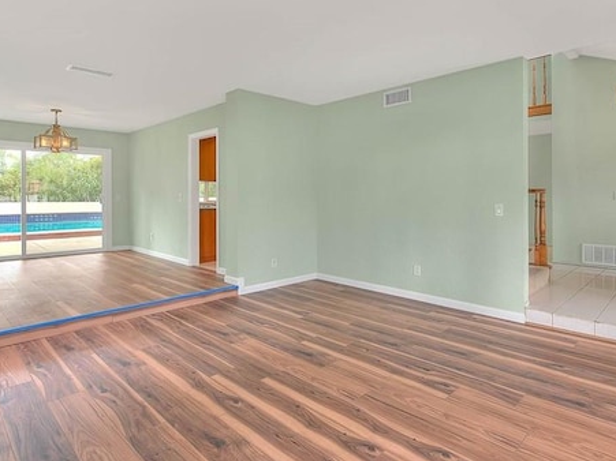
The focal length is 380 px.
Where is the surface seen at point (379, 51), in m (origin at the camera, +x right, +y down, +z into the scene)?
(0.70, -1.74, 3.47)

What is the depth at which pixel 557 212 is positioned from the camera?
5688 mm

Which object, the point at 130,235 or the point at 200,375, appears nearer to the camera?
the point at 200,375

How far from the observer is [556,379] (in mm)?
2497

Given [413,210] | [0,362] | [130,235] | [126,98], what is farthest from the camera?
[130,235]

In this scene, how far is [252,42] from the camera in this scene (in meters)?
3.43

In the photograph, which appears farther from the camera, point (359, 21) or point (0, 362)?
point (0, 362)

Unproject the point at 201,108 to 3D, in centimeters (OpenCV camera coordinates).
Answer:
(-164, -195, 613)

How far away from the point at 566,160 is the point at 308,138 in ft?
13.8

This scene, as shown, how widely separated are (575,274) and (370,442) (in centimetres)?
453

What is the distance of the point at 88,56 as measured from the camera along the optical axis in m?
3.99

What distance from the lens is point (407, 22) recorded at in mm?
2845

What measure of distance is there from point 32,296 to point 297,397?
398cm

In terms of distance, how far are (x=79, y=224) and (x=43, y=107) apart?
2.85m

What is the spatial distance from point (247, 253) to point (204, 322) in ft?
3.94

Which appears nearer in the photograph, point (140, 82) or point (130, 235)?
point (140, 82)

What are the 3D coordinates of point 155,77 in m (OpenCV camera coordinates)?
(-1.75, -1.81, 4.58)

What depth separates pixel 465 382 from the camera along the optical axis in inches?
101

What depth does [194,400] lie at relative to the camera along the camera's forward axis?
2603 mm

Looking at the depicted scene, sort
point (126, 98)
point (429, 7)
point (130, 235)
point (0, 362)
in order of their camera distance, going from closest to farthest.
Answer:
point (429, 7), point (0, 362), point (126, 98), point (130, 235)

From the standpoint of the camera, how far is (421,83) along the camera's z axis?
172 inches

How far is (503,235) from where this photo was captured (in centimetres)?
371

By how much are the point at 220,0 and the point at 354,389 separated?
2883mm
